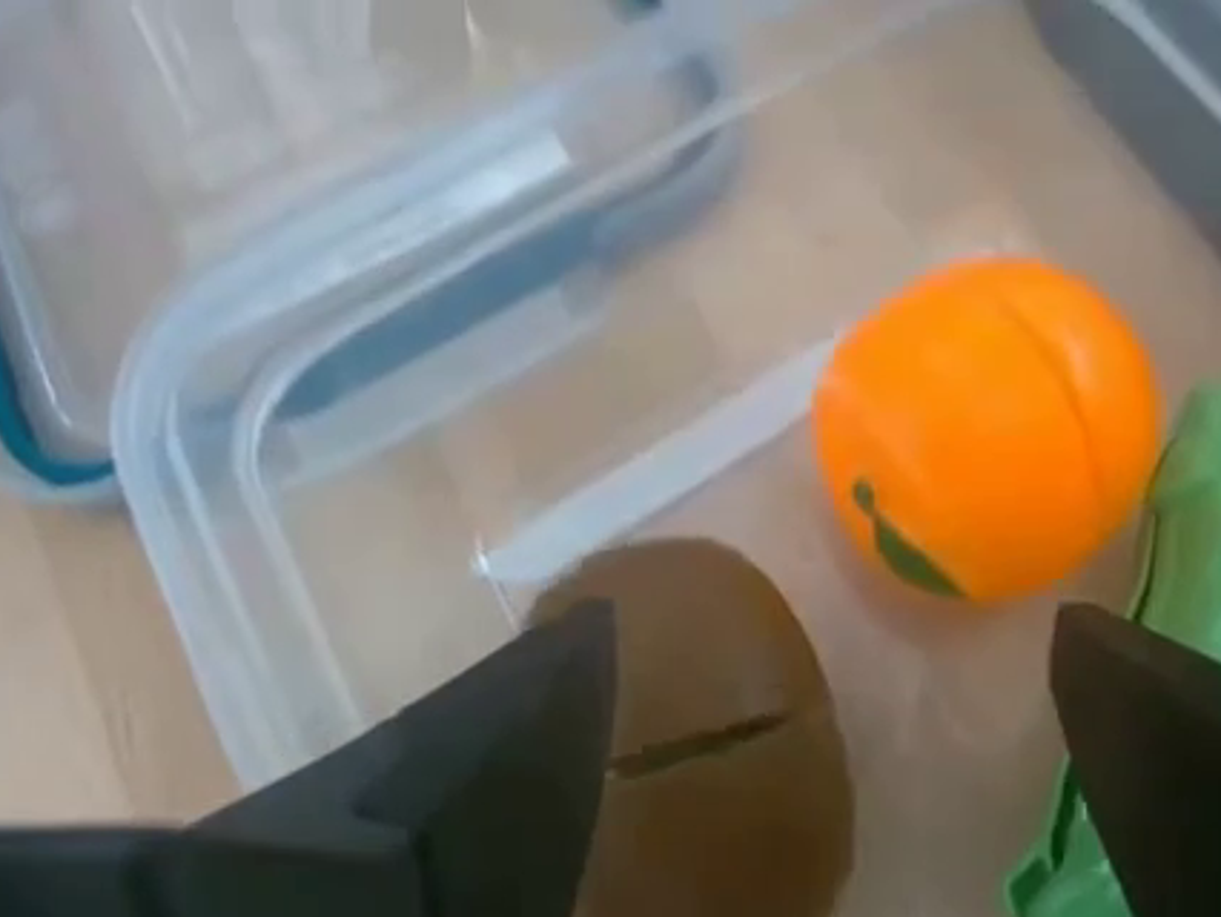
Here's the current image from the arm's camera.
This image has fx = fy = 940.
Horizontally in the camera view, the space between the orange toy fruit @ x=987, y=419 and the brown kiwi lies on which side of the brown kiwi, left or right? right
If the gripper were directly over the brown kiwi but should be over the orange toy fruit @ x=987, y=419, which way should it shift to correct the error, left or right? right
